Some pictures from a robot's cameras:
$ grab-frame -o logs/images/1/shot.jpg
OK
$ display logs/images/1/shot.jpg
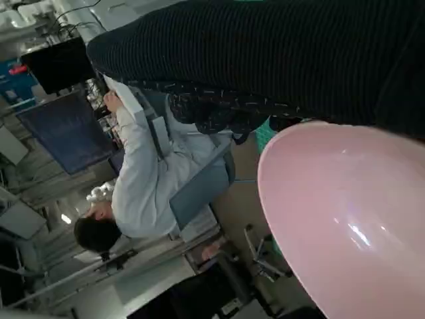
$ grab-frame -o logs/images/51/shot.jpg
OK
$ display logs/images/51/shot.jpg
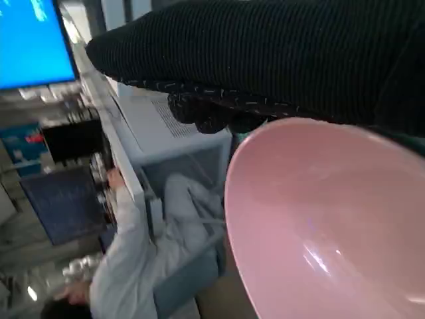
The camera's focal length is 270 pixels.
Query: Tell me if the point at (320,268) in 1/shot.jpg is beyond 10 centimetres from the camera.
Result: yes
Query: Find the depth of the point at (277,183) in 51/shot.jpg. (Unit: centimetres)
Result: 16.7 centimetres
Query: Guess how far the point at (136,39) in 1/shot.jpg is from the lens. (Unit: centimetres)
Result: 7.7 centimetres
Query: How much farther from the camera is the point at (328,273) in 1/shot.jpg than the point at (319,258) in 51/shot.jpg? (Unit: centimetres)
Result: 3.8 centimetres
